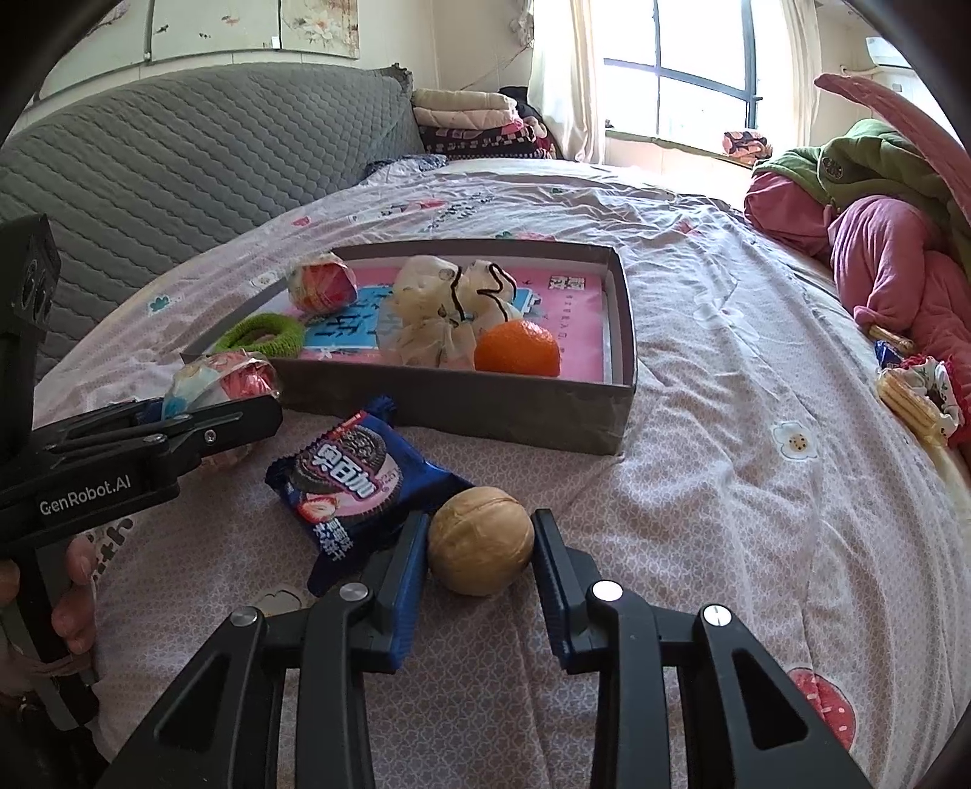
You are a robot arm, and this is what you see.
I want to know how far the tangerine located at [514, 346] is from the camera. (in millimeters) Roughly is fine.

161 mm.

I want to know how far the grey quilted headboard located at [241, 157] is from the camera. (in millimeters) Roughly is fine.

630 mm.

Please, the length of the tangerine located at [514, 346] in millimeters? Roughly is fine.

38 mm.

